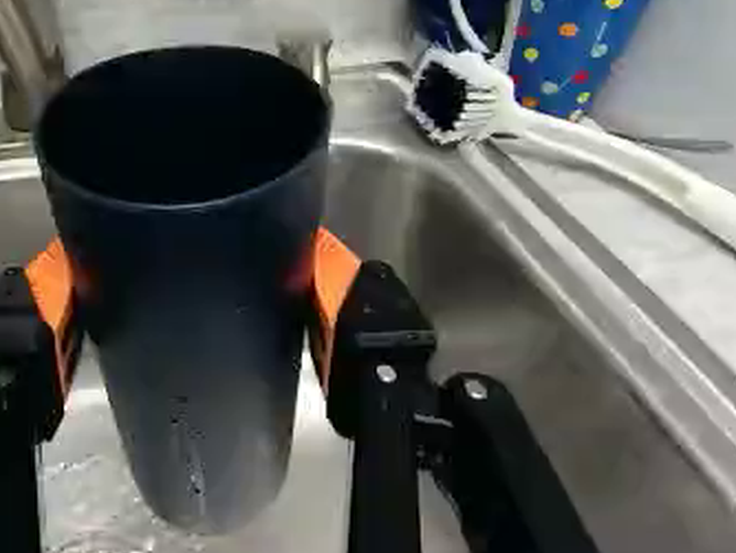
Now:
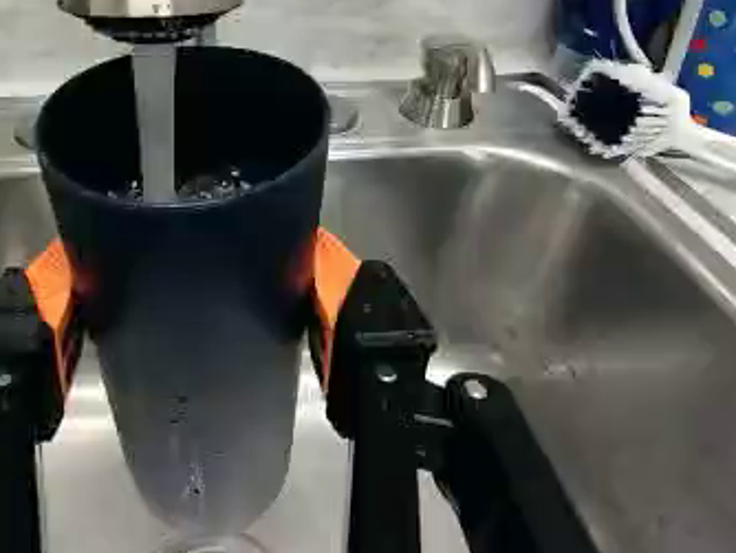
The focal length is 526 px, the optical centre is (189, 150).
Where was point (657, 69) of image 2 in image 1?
[492, 54]
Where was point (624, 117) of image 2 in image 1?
[455, 104]
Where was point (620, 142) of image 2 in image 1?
[453, 128]
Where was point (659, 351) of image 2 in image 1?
[490, 326]
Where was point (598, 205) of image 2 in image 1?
[436, 191]
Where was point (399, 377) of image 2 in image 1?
on the gripper
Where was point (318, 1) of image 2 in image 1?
[180, 0]
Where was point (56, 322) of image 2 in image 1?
on the gripper
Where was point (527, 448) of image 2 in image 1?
on the gripper
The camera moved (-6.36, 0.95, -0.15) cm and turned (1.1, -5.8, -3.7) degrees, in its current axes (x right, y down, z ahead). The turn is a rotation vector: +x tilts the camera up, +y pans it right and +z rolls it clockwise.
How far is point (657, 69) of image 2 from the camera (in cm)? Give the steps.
Match in image 1: (492, 54)
Lens distortion: small
With the camera's turn undone = (492, 54) rotated by (-1.1, 5.8, 3.7) degrees = (572, 81)
Disparity in x = 572 - 657 = -85 px
Pixels from centre = 572 - 189 = 383 px
Depth = (focal length * move right - pixels from centre * move ahead) / disparity = (526 * (-6.36) - 383 * (-0.15)) / (-85) = (-3345.36 - (-57.45)) / (-85) = -3287.91 / (-85) = 38.7 cm
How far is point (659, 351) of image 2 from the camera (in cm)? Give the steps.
Match in image 1: (490, 326)
Lens distortion: too large to triangulate
Estimated depth ~ 29.3 cm
